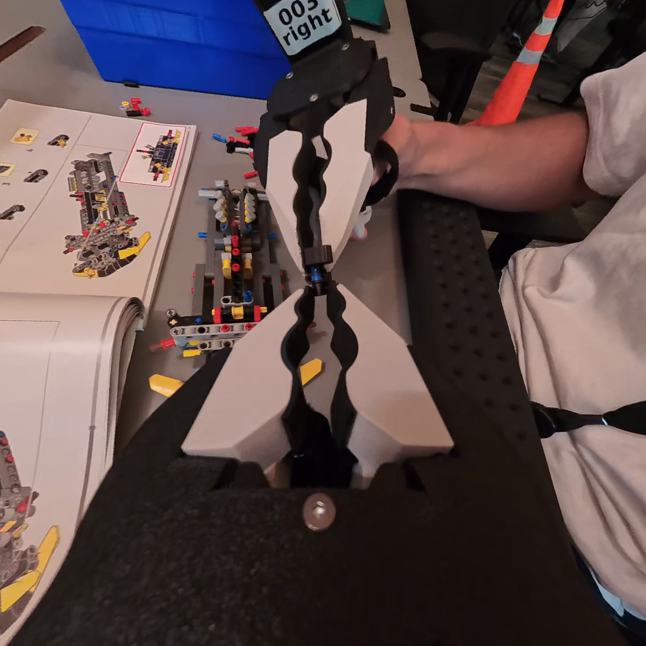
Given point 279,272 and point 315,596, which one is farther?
point 279,272

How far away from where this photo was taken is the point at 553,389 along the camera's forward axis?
242mm

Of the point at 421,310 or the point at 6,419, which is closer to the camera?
the point at 6,419

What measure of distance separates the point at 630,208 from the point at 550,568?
321 mm

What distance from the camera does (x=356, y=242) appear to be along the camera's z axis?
297 millimetres

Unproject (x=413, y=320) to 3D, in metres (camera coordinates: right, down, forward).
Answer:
(0.082, -0.002, 0.247)

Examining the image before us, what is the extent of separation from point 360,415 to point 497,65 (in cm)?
399.9

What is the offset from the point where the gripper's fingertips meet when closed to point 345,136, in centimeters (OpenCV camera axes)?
(1.2, -8.8, -0.4)

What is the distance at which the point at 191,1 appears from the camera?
0.293 m

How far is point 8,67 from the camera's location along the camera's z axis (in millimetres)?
327

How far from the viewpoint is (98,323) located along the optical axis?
0.567ft

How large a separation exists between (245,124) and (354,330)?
0.385 m

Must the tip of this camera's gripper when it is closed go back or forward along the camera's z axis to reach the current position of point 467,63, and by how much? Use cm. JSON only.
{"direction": "forward", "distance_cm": 63.0}

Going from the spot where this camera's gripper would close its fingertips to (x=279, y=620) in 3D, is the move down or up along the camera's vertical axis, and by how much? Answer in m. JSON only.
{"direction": "down", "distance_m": 0.056}

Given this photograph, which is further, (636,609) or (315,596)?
(636,609)

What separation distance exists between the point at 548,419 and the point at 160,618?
0.287 metres

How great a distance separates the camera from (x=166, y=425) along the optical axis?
6.9cm

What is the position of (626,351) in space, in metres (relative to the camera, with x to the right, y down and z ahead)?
(0.239, 0.022, 0.213)

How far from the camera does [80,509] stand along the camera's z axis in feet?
0.505

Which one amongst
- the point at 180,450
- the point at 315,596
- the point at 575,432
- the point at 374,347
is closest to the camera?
the point at 315,596

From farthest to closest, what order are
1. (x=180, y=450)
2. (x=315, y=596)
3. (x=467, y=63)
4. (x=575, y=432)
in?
(x=467, y=63) → (x=575, y=432) → (x=180, y=450) → (x=315, y=596)

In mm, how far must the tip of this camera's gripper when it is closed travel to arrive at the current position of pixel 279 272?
105

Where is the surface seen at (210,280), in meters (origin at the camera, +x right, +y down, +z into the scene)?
(-0.097, -0.036, 0.234)

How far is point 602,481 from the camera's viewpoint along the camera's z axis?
207 mm

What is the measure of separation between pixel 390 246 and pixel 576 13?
4.431m

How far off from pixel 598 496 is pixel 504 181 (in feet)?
1.017

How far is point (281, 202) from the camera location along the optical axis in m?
0.150
